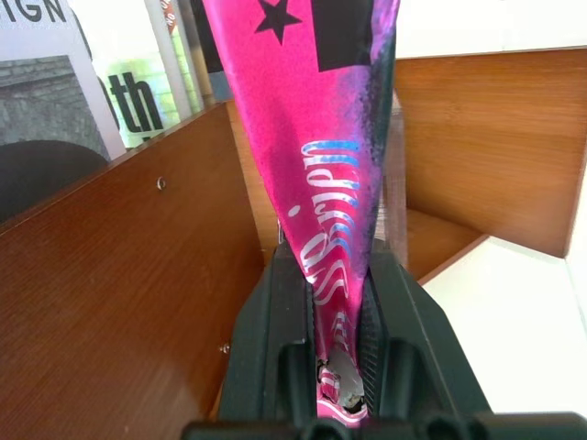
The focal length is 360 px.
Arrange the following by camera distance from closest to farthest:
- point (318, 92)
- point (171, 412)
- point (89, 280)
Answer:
point (318, 92)
point (89, 280)
point (171, 412)

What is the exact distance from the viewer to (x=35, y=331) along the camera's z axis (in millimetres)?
134

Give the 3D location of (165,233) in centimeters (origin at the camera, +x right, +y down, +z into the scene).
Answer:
(-8.0, 0.7, 22.6)

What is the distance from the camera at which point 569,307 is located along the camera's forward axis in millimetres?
313

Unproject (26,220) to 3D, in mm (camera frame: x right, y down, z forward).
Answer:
(-99, -1, 133)

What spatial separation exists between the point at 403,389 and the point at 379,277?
0.067 ft

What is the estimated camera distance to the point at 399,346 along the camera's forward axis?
0.062 m

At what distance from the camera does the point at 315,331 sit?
0.076 m

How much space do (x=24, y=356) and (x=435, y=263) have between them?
305 mm

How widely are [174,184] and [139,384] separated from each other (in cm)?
12.1

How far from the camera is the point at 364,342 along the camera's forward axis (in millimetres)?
71

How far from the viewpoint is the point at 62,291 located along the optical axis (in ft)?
0.484

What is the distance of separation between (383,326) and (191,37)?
0.274 metres

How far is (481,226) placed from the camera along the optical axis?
1.150 ft

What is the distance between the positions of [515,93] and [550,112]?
3.0cm

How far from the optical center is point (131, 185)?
0.194m

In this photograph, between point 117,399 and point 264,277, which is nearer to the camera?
point 264,277

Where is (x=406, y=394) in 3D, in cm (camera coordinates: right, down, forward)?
(2.0, 3.1, 6.4)

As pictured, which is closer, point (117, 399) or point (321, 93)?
point (321, 93)

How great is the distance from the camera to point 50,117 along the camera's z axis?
166mm

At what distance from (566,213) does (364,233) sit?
298 mm

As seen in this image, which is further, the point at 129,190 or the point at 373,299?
the point at 129,190

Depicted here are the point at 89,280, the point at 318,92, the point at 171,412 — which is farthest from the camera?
the point at 171,412
